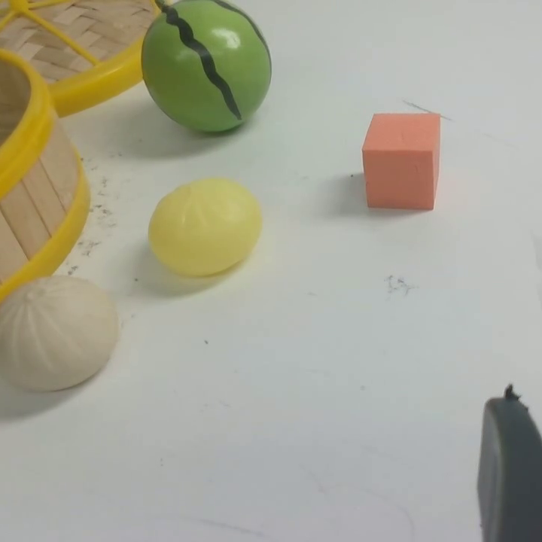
**Would moving the green watermelon ball rightward in the camera view bring it horizontally closer to the orange cube at (401, 145)?**
Yes

**Using a heat-style depth colormap where near is light and far is dark, would the orange cube at (401, 145) or the woven lid be the darker patch? Answer the woven lid or the orange cube at (401, 145).**
The woven lid

**If a cursor that belongs on the green watermelon ball sat on the orange cube at (401, 145) instead, which way would it be off, right or left?**
Right

**Considering only the orange cube at (401, 145) and the woven lid, is the orange cube at (401, 145) in the background or the foreground?**
The foreground

